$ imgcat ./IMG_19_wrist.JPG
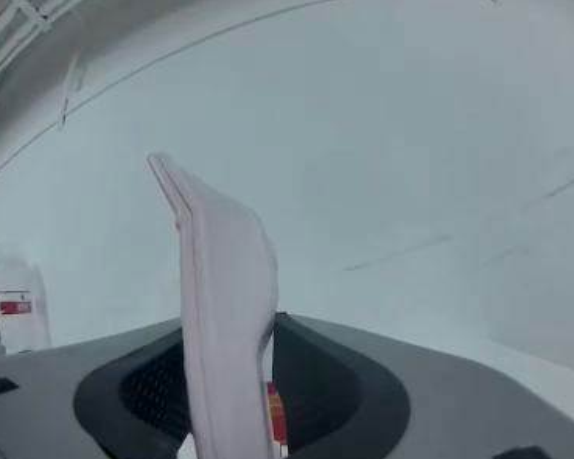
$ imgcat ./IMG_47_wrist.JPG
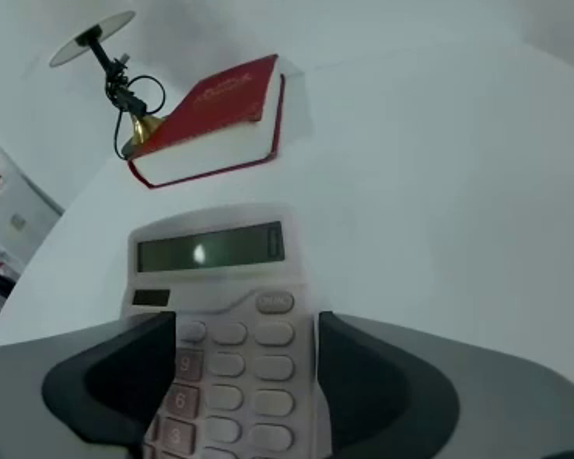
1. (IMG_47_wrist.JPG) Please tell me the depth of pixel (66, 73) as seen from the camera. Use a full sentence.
The depth at pixel (66, 73) is 322 mm.
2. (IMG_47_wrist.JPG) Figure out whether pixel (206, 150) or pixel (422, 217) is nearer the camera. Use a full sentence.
In the comparison between pixel (422, 217) and pixel (206, 150), the closer to the camera is pixel (422, 217).
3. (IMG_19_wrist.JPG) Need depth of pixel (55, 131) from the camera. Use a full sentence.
From where the picture was taken, pixel (55, 131) is about 847 mm away.
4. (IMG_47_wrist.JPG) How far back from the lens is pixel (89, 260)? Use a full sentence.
The distance between the camera and pixel (89, 260) comes out to 218 mm.
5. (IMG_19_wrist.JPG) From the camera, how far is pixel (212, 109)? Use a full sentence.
Pixel (212, 109) has a depth from the camera of 734 mm.
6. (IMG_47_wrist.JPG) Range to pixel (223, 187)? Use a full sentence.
Pixel (223, 187) has a depth from the camera of 232 mm.
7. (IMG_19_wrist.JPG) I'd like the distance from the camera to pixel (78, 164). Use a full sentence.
The distance between the lens and pixel (78, 164) is 779 mm.
